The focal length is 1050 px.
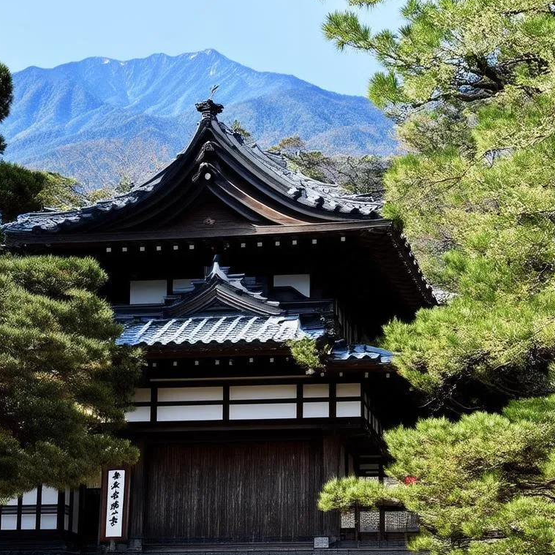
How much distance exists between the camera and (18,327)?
14515mm

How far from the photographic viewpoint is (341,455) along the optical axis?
747 inches

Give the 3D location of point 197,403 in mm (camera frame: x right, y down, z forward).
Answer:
(-1409, 2223, 18504)

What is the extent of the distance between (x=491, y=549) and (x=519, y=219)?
3.76m

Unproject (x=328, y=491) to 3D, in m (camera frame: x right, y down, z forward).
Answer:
(0.65, 2.73, 13.37)

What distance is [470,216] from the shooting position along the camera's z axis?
12.8 m

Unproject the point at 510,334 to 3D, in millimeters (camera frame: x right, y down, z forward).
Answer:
(2584, 635, 11734)

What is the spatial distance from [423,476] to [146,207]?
1006cm

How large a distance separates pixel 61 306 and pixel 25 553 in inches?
192

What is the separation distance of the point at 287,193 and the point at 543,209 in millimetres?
8852

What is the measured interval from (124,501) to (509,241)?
9066mm

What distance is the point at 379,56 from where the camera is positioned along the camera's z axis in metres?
13.5

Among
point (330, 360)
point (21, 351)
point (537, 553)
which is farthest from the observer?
point (330, 360)

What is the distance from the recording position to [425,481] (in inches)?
488

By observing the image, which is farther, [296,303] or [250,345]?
[296,303]

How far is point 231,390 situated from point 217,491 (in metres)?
1.84

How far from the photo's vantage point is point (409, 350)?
41.3 ft

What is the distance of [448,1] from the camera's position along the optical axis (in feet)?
40.0

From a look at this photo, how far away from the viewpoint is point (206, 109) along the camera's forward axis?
69.7 feet

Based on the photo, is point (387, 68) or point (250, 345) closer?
point (387, 68)

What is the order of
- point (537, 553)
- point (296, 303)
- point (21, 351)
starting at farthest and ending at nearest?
point (296, 303)
point (21, 351)
point (537, 553)

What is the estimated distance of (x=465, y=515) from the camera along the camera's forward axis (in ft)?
40.0
